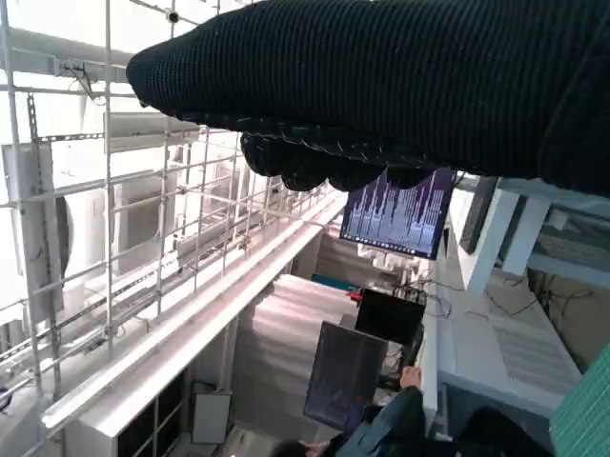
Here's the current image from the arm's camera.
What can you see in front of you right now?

I see a tilted view of a workspace with a white wire grid on the left, several monitors, someone's hand and sleeve near the bottom, and a dark ribbed glove-like shape across the top.

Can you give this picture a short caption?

A sideways view of a computer workspace beside a white wire grid.

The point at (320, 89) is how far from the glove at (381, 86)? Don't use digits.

ten millimetres

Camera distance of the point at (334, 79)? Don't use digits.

sixty millimetres

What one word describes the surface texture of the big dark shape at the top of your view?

Ribbed

